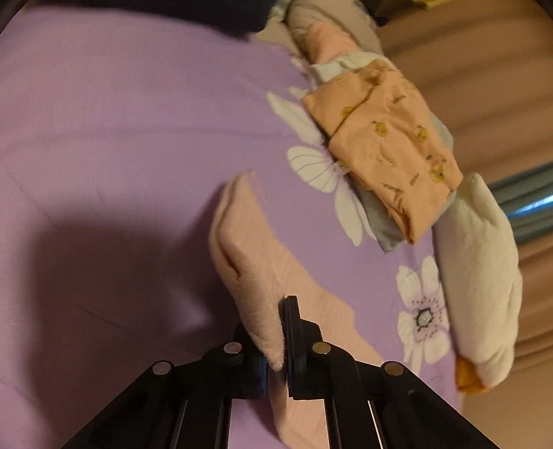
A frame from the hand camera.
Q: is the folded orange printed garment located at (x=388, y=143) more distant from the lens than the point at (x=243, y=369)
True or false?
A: true
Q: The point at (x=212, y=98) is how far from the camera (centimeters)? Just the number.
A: 16.5
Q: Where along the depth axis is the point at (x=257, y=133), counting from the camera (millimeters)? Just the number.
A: 191
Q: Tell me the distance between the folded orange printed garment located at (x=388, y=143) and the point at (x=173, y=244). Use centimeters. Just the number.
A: 29.6
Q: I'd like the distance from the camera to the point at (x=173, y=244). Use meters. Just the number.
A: 0.110
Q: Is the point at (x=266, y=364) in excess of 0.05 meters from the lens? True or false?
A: true
